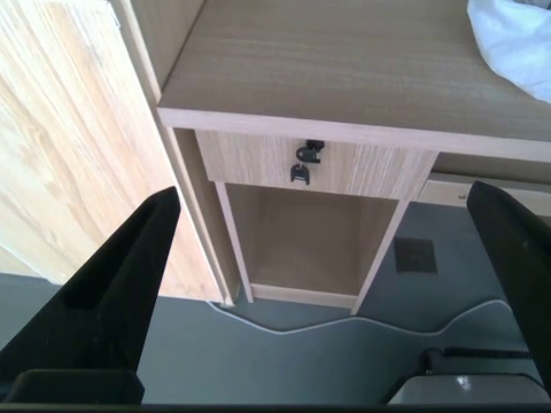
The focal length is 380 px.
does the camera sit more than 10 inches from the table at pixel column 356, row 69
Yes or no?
yes

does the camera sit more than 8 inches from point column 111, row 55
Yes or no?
yes

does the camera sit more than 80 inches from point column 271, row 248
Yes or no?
no

